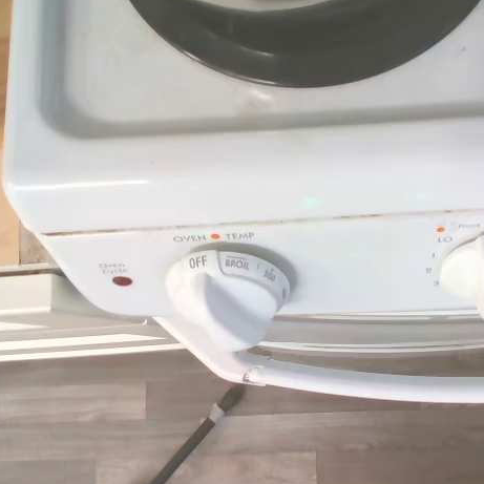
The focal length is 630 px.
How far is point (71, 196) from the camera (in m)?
0.271
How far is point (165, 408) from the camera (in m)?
1.183
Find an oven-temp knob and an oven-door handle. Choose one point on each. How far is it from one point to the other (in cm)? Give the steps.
Oven-temp knob: at (225, 295), depth ≈ 29.5 cm
Oven-door handle: at (441, 381), depth ≈ 39.7 cm
Gap in the image plane ≈ 13.4 cm
Depth gap = 39.7 - 29.5 = 10.2 cm
Straight-line distance = sqrt(gap in the image plane^2 + depth gap^2) = sqrt(13.4^2 + 10.2^2) = 16.8 cm
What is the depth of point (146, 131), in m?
0.278
